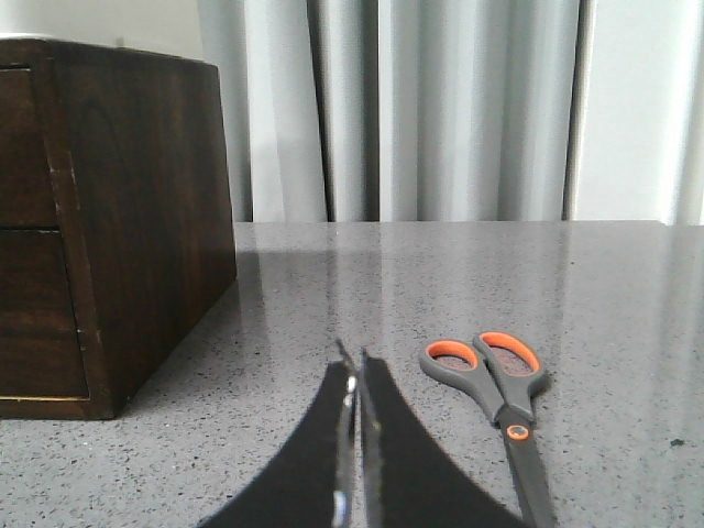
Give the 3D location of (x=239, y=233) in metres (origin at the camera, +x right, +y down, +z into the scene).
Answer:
(-0.156, -0.025, 0.718)

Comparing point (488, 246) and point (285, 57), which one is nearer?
point (488, 246)

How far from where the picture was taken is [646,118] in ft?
2.273

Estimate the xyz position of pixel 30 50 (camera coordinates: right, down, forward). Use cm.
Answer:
(-15.3, -9.5, 25.5)

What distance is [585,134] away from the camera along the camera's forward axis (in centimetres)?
71.2

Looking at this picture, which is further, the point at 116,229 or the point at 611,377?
the point at 611,377

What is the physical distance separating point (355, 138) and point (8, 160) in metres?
0.511

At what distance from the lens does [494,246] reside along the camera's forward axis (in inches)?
24.94

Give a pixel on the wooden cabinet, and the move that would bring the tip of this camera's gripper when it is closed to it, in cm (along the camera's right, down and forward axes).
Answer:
(133, 220), offset (-13.7, -5.1, 21.4)

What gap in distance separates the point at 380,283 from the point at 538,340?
17.2 centimetres

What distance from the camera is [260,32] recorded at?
27.05 inches

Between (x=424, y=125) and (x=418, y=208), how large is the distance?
0.118 metres

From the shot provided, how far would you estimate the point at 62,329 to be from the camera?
11.66 inches

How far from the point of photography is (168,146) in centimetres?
37.9

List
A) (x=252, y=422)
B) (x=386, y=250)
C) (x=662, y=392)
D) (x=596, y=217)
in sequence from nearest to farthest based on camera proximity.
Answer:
(x=252, y=422) < (x=662, y=392) < (x=386, y=250) < (x=596, y=217)

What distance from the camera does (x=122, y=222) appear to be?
31.7 centimetres

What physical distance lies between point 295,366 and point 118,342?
0.114 m

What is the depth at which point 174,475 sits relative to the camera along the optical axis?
0.878ft
